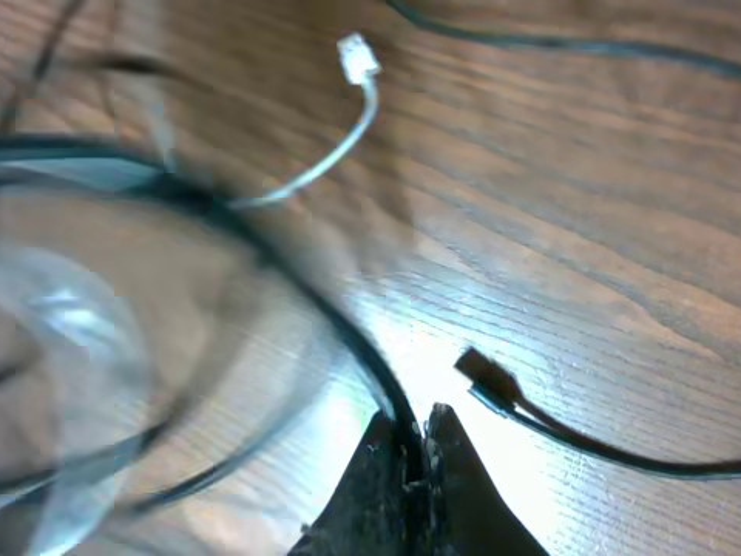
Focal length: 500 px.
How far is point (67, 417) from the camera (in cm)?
36.8
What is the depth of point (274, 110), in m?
0.261
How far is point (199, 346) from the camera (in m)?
0.308
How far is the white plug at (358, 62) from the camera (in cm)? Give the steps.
Physical size ≈ 2.3 cm
Opposite edges: (344, 38), (368, 79)
Apparent size = √((368 − 344)² + (79 − 38)²) = 48 px
Distance = focal length × physical size / apparent size = 500 × 2.3 / 48 = 24.0 cm
